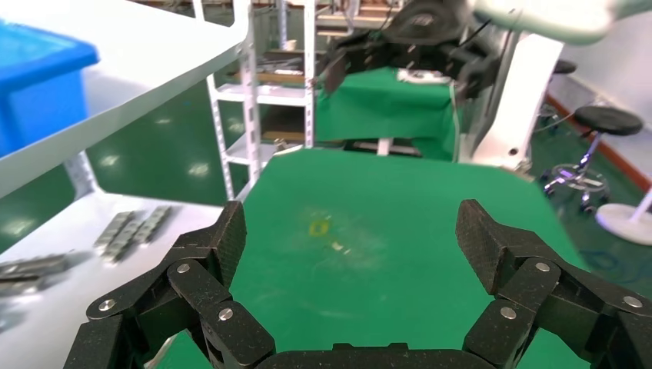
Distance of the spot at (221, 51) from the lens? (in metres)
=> approximately 0.508 metres
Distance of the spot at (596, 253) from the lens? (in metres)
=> approximately 1.885 metres
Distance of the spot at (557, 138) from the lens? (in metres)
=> approximately 3.034 metres
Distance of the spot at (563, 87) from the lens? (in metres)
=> approximately 3.331 metres
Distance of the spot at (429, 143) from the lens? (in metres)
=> approximately 1.481 metres
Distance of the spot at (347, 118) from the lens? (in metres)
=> approximately 1.430 metres
